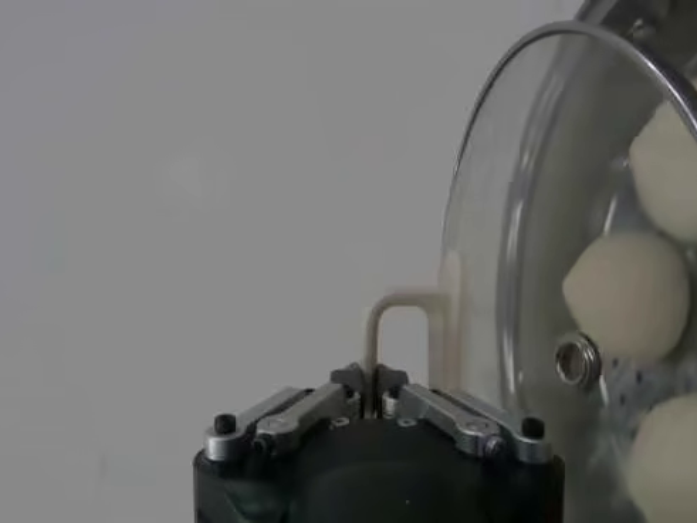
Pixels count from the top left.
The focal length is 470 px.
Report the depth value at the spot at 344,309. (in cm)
Roughly 54.9 cm from the viewpoint.

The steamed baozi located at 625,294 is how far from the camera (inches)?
That's 9.7 in.

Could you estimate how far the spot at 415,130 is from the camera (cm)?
That's 56.2 cm.

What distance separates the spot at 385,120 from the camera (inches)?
About 22.0 in from the camera.

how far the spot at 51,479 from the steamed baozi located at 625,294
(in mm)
Estimated: 630 mm.

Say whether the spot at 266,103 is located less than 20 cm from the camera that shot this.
No.

